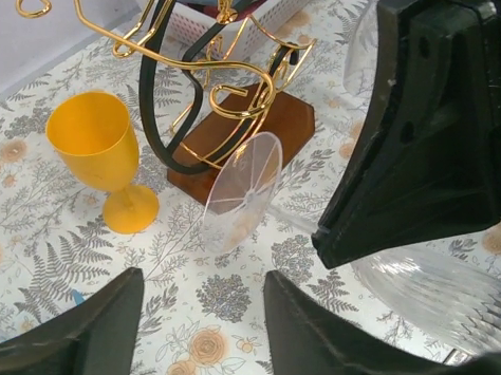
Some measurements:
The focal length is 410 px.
fingers to the yellow goblet at (90, 129) forward along the gripper's axis - 11.1 inches.
lateral correction for the yellow goblet at (90, 129) - Left 4.8 inches.
